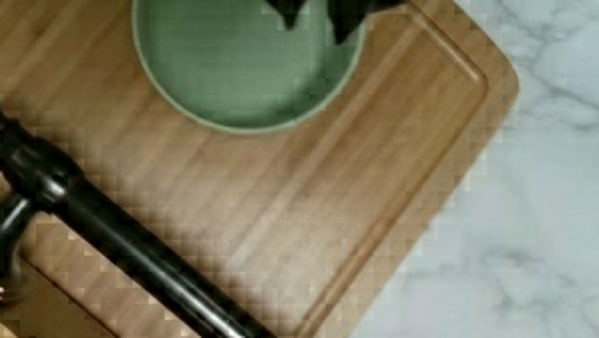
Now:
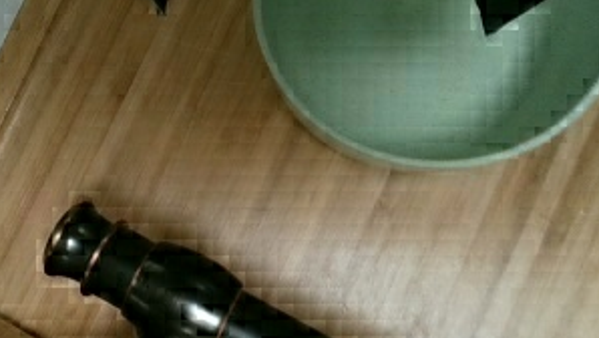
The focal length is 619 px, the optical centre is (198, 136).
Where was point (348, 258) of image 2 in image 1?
[171, 182]
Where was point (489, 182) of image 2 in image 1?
[272, 151]
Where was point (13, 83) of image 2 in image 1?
out of view
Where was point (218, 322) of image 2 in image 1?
[62, 191]
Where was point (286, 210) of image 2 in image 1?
[137, 141]
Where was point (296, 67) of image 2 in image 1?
[166, 44]
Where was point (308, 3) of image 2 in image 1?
[185, 1]
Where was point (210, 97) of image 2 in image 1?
[103, 50]
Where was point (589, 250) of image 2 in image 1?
[322, 208]
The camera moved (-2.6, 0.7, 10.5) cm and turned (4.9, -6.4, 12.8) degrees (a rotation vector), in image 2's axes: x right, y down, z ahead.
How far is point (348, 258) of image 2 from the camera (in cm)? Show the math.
Match in image 1: (171, 182)
Lens distortion: small
Without the rotation = (171, 182) rotated by (-4.9, 6.4, -12.8) degrees = (257, 233)
Disparity in x = 257 - 348 = -91 px
Pixels from centre = 257 - 198 = 59 px
Depth = (focal length * move right - pixels from centre * move ahead) / disparity = (619 * (-2.6) - 59 * 10.5) / (-91) = (-1609.4 - 619.5) / (-91) = -2228.9 / (-91) = 24.5 cm
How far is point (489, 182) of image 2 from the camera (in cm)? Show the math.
Match in image 1: (272, 151)
Lens distortion: small
Without the rotation = (272, 151) rotated by (-4.9, 6.4, -12.8) degrees = (351, 180)
Disparity in x = 351 - 489 = -138 px
Pixels from centre = 351 - 198 = 153 px
Depth = (focal length * move right - pixels from centre * move ahead) / disparity = (619 * (-2.6) - 153 * 10.5) / (-138) = (-1609.4 - 1606.5) / (-138) = -3215.9 / (-138) = 23.3 cm
